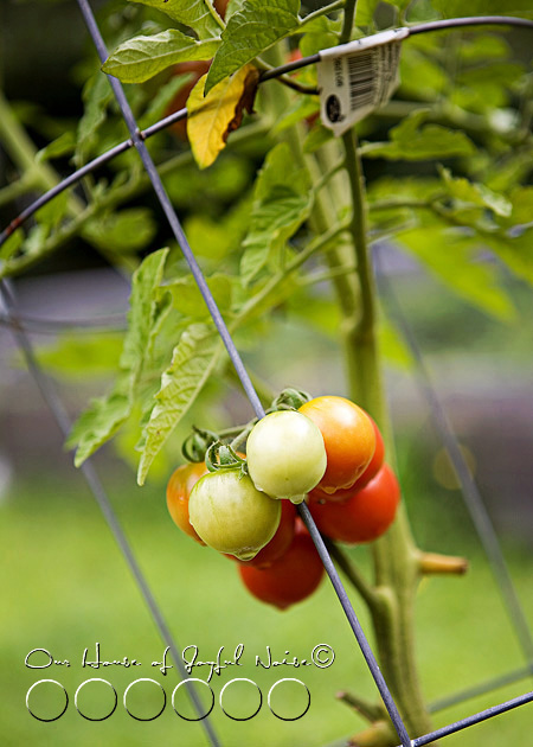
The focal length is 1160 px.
End to end, the green leaf at (x=128, y=363) spans about 3.6 inches.
Measured end to end, the red ripe tomato at (x=341, y=440) is approximately 1.3 inches.
Checking the plastic plant tag against the thick green stalk at (x=399, y=534), the one with less depth is the plastic plant tag.
The plastic plant tag is approximately 1.2 inches in width.
Straight-line distance, the red ripe tomato at (x=341, y=440) to the thick green stalk at (x=399, y=534): 7.2 inches.
